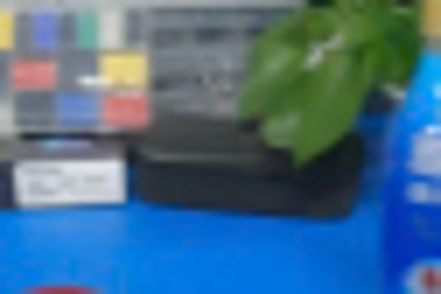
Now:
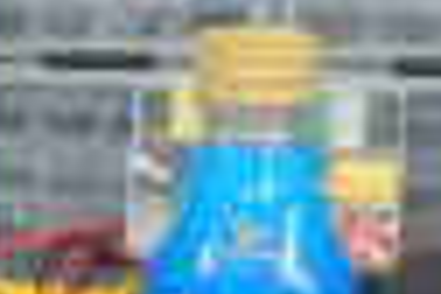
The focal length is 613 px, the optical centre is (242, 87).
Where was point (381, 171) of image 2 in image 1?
[133, 62]
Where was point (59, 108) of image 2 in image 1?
out of view
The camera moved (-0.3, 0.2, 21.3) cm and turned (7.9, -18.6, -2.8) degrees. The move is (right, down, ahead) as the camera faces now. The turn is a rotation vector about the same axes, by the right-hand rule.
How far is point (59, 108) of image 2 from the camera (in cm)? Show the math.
Same point in image 1: out of view, so can't triangulate
Depth ≈ 50.2 cm
